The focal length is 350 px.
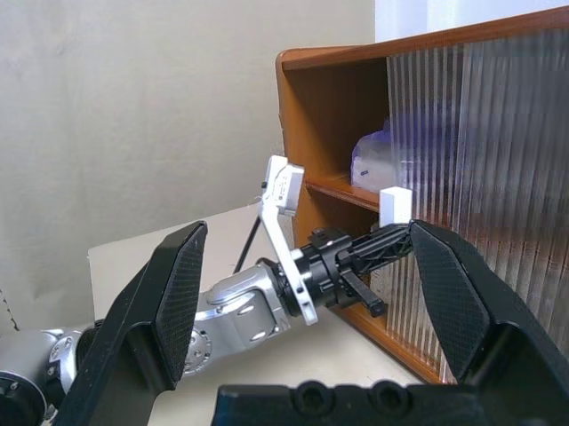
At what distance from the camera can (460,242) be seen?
0.291ft

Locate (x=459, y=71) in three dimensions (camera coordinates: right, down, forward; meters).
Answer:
(0.112, -0.088, 0.216)

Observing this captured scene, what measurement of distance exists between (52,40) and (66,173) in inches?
11.11

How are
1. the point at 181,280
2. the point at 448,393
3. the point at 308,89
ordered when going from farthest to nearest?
the point at 308,89, the point at 181,280, the point at 448,393

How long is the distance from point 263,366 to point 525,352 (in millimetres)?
317

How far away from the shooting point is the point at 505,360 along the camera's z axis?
2.69 inches

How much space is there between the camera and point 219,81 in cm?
87.0

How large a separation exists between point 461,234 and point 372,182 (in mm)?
112

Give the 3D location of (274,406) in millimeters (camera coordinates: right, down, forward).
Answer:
(-1, 33, 60)

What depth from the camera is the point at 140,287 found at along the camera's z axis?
75mm

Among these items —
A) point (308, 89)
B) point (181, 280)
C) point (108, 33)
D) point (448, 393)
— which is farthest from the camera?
point (108, 33)

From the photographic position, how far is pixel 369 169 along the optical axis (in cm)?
34.2

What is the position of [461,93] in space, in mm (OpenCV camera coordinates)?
(115, -75, 219)

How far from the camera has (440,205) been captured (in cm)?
25.5

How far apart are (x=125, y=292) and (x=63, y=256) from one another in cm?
91.9

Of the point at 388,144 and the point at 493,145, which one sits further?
the point at 388,144

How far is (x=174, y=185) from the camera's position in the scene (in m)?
0.898

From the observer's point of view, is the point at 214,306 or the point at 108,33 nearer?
the point at 214,306

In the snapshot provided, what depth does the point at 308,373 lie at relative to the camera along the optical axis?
0.333 metres

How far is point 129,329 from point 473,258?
7.8cm

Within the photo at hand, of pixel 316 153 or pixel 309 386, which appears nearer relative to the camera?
pixel 309 386

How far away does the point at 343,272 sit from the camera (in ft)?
0.803
